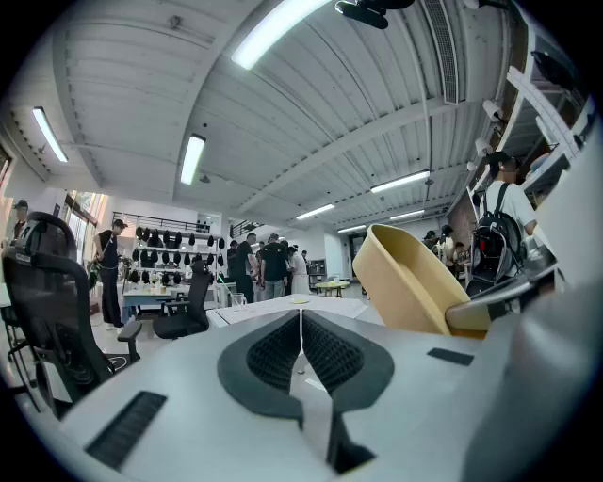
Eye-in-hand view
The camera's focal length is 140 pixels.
is the point at (x=274, y=270) closer than 4.4 meters to the camera
(Y/N)
Answer:
Y
is the point at (x=399, y=152) closer than 5.1 meters to the camera
(Y/N)
Answer:
Y
is the point at (x=239, y=270) closer than 1 meter to the camera
(Y/N)
Answer:
N
